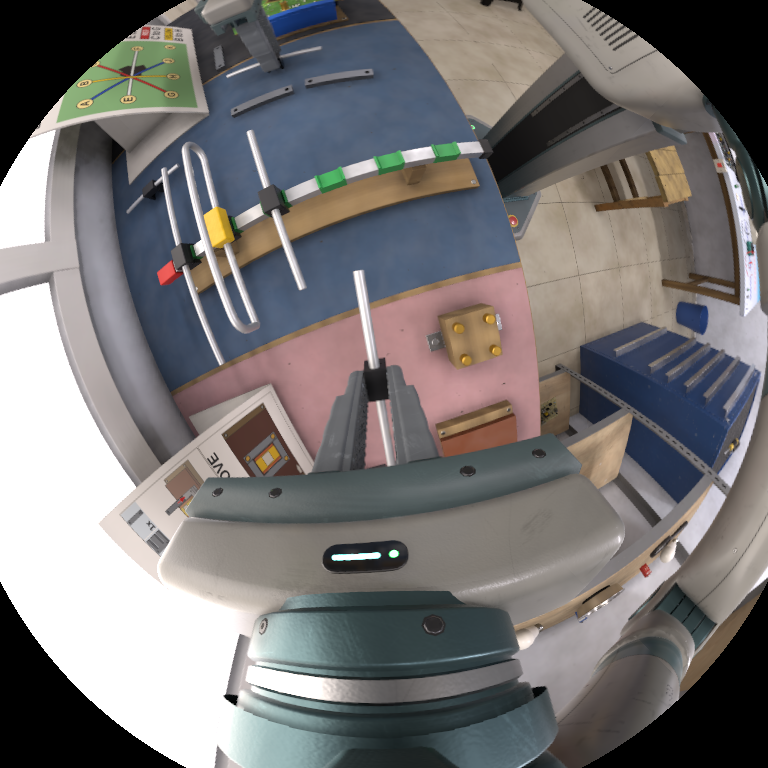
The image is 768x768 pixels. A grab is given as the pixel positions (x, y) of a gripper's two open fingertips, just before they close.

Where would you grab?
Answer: [[438, 344], [499, 325]]

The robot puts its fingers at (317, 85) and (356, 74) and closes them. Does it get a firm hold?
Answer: No

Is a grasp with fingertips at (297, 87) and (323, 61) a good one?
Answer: No

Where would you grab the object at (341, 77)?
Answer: [[324, 93], [351, 67]]

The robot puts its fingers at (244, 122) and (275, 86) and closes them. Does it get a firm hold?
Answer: Yes

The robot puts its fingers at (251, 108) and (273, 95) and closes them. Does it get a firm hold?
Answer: No

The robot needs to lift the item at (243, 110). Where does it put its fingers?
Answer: [[260, 90], [264, 114]]

